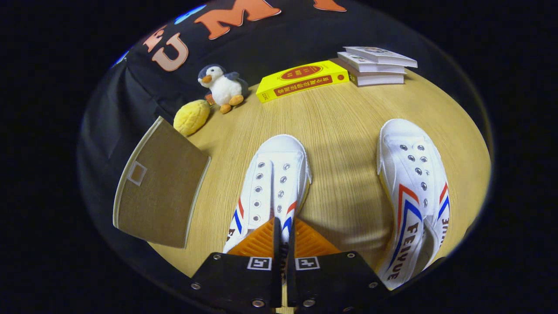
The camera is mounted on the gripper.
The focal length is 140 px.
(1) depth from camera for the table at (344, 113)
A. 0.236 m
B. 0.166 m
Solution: A.
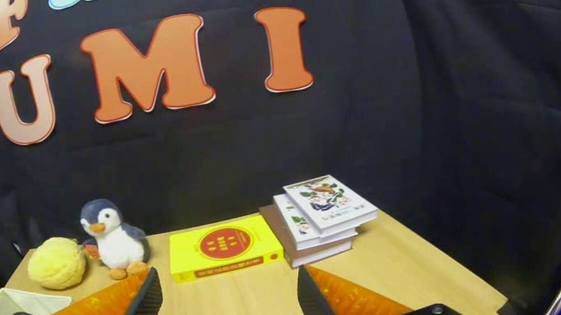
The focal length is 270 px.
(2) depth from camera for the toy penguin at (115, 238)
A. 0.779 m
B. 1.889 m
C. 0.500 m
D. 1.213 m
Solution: C.
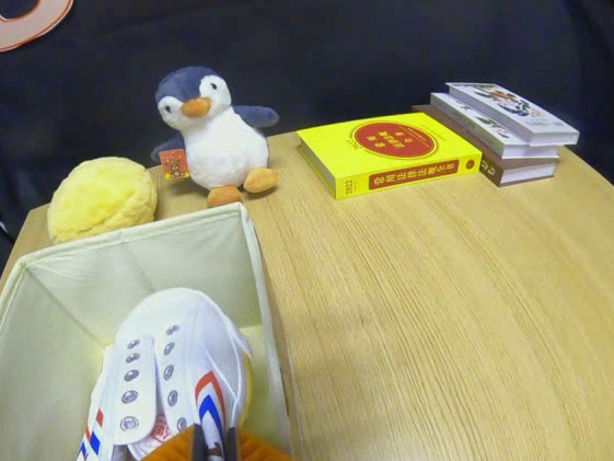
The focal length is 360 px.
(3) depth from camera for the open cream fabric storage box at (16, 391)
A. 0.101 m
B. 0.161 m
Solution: B.
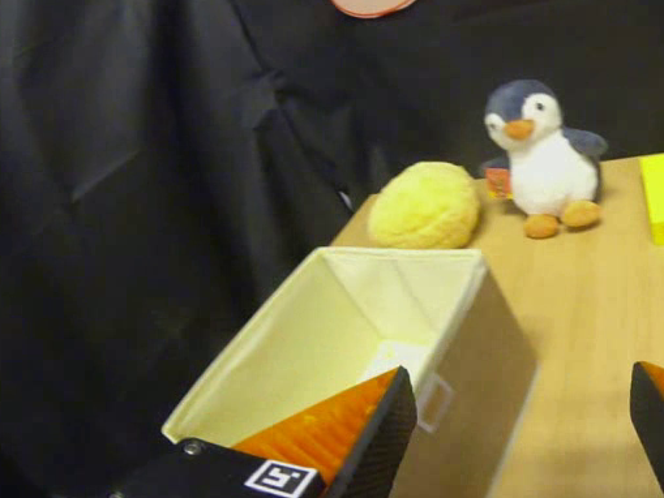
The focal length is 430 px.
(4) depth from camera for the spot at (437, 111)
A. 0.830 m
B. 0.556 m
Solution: A.
